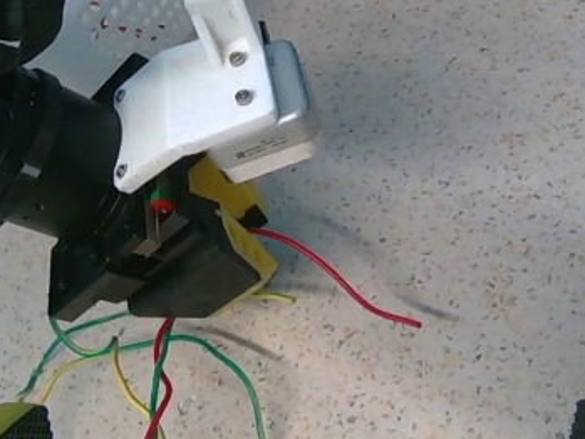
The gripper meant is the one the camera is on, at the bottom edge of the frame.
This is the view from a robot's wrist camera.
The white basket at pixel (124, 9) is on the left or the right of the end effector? left
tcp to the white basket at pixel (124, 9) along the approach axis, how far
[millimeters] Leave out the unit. 350
